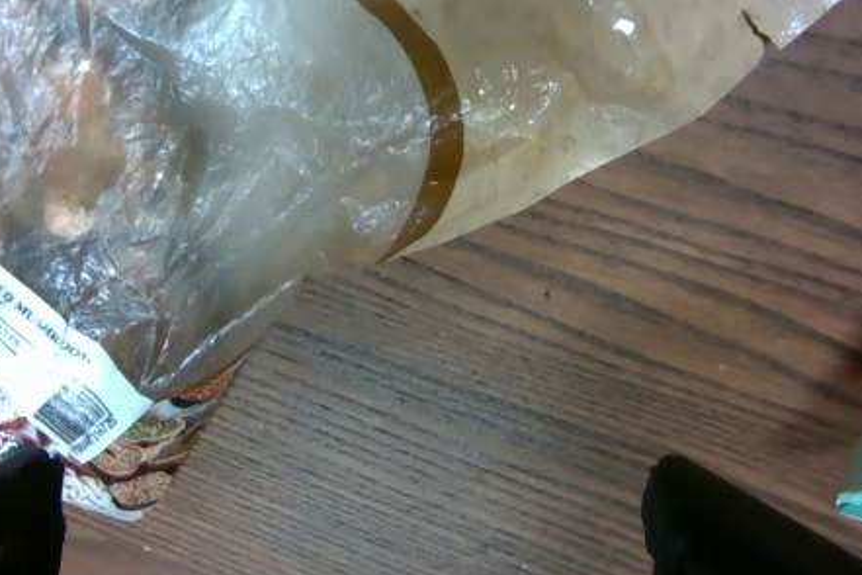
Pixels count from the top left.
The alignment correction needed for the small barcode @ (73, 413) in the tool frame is 6.7 cm to the left and 2.1 cm down.
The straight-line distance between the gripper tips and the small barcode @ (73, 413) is 8.2 cm.
